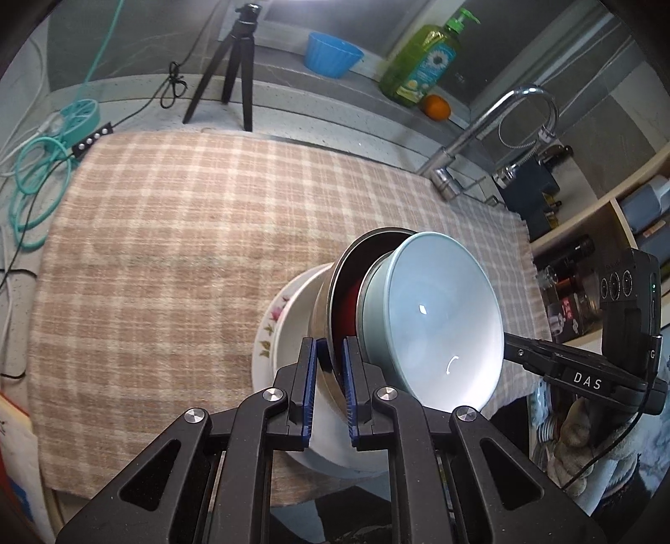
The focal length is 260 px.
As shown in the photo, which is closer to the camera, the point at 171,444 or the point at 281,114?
the point at 171,444

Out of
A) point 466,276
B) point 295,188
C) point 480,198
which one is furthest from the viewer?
point 480,198

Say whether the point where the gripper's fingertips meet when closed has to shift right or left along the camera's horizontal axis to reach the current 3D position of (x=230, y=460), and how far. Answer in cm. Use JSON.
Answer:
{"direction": "left", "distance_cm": 2.5}

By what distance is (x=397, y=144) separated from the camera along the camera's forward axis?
52.7 cm

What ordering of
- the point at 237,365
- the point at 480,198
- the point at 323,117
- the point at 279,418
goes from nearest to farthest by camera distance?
the point at 279,418, the point at 237,365, the point at 323,117, the point at 480,198

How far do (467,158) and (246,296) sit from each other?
0.683m

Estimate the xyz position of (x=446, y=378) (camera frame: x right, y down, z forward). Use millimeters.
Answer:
(68, 58, 132)

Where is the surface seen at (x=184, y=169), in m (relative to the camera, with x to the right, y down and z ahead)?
(-0.165, -0.124, 0.240)

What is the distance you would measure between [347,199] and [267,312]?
195 mm

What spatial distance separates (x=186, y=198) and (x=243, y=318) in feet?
0.459

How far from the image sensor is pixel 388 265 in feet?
0.394

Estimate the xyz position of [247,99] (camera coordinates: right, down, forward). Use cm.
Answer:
(-12.1, -26.1, 29.5)

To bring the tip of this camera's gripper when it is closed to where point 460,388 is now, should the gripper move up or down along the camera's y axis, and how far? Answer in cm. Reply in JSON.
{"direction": "down", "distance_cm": 3.1}

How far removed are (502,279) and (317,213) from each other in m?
0.406

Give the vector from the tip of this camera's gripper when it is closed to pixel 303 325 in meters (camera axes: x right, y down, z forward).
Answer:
(-0.020, 0.000, 0.057)

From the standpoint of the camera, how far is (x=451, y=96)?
558 millimetres

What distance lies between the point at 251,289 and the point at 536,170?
0.795 m

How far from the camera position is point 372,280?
0.420 ft

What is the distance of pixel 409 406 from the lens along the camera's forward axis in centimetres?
7.1

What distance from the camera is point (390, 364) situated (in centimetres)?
10.3

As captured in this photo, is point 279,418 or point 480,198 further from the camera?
point 480,198

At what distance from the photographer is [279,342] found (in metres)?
0.167

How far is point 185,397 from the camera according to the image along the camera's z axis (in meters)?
0.167

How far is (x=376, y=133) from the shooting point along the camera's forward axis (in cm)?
48.9

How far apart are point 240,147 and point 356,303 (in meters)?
0.273

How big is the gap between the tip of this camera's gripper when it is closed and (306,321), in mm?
62

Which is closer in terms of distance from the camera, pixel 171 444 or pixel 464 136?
pixel 171 444
